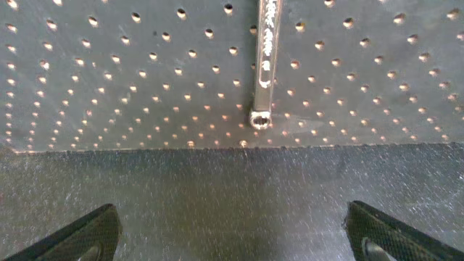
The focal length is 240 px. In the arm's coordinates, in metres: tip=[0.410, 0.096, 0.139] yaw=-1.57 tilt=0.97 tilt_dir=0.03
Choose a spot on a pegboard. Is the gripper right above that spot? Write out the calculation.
Pegboard: pixel (127, 72)
Where the gripper would land: (240, 241)
Error right in the image: about -0.076 m
Error up in the image: about 0.097 m
Image right, in the arm's axes = (cos(yaw), sin(yaw)) = (cos(-1.57), sin(-1.57)) = (0.001, -1.000)
Image up, in the arm's axes = (-sin(yaw), cos(yaw)) = (1.000, 0.001)
Move = error right * image right + error up * image up = -0.076 * (0.001, -1.000) + 0.097 * (1.000, 0.001) = (0.097, 0.076) m
New position = tip + move = (0.410, 0.096) + (0.097, 0.076) = (0.507, 0.172) m
Distance to move = sqrt(0.097^2 + 0.076^2) = 0.123 m
Lined up (within 0.02 m)? 0.123 >= 0.02, so no
